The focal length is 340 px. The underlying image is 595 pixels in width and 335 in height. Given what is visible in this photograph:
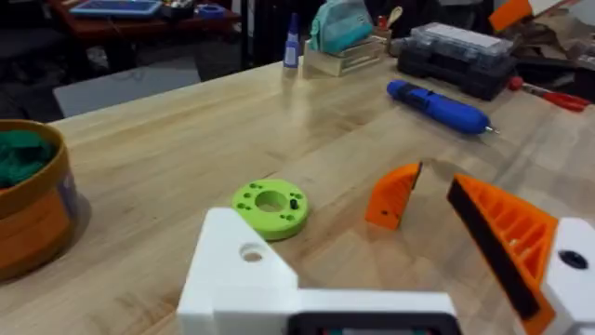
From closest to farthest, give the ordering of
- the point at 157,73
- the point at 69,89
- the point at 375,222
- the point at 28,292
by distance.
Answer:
the point at 28,292
the point at 375,222
the point at 69,89
the point at 157,73

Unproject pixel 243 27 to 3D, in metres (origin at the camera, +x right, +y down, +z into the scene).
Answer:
(-0.417, -1.153, 2.723)

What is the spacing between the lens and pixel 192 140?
0.521m

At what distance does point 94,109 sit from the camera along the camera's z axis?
1.321m

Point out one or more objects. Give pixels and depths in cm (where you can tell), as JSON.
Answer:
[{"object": "holder", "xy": [236, 270]}, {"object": "wedge", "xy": [392, 194], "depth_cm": 38.0}]

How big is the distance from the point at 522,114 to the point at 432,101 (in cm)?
22.7

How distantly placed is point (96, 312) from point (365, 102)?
0.559m

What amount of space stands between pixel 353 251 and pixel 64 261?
11.55 inches

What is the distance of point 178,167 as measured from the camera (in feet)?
1.526

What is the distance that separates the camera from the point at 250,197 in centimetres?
39.8

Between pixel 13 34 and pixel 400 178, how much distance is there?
2.625 m

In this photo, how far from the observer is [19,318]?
285mm

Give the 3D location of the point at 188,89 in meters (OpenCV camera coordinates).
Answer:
(-0.207, -0.158, 0.658)

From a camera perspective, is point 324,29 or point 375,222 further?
point 324,29

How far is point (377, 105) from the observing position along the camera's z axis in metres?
0.670

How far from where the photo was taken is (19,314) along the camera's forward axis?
0.287 meters

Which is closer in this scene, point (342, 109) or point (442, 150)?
point (442, 150)

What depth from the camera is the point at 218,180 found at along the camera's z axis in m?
0.448
